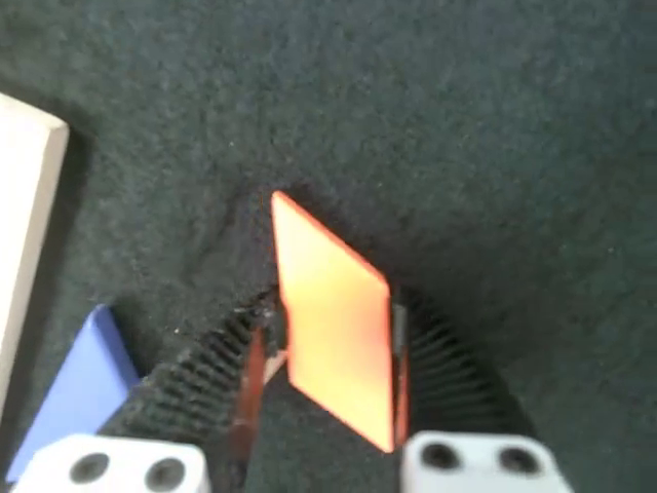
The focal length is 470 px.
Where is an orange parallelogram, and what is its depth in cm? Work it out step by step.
Pixel: (334, 295)
Edge pixels: (289, 326), (389, 316)
Apparent span = sqrt((389 - 289)**2 + (326 - 316)**2) = 100 px
Physical span ~ 2.6 cm
Distance from the camera = focal length * physical span / apparent span = 470 * 2.6 / 100 = 12.2 cm
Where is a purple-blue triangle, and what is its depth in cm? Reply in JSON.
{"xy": [97, 375], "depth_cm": 12.5}
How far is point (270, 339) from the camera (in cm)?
11.5
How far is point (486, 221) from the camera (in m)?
0.11
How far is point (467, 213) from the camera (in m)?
0.11
